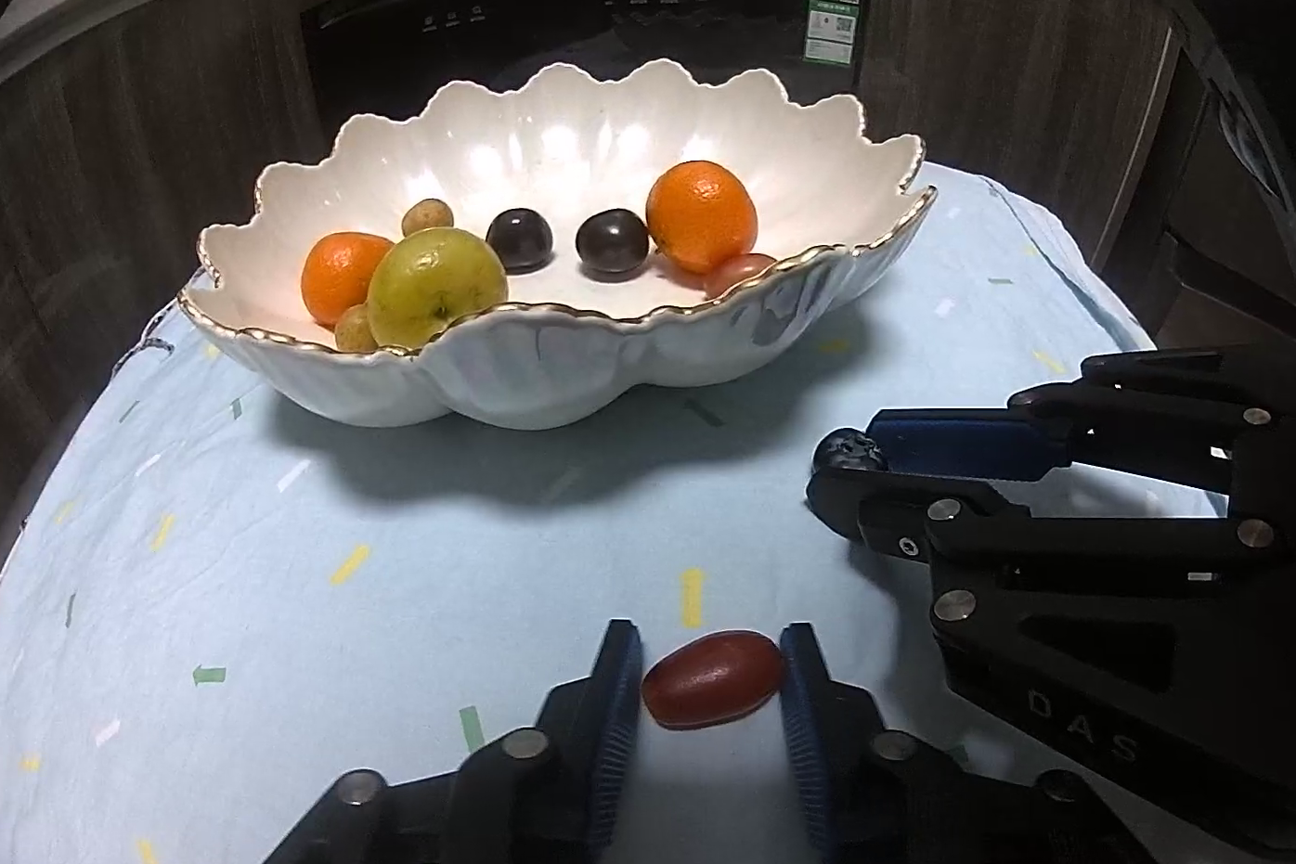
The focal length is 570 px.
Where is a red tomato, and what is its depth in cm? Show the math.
Pixel: (713, 678)
Edges: (699, 637), (727, 723)
Size in pixels = √((727 − 699)² + (723 − 637)²) = 90 px
Real size ≈ 1.9 cm
Distance from the camera = focal length × real size ÷ size in pixels = 570 × 1.9 ÷ 90 = 12.0 cm
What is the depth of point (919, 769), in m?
0.067
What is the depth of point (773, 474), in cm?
16.1
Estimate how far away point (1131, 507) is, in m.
0.153
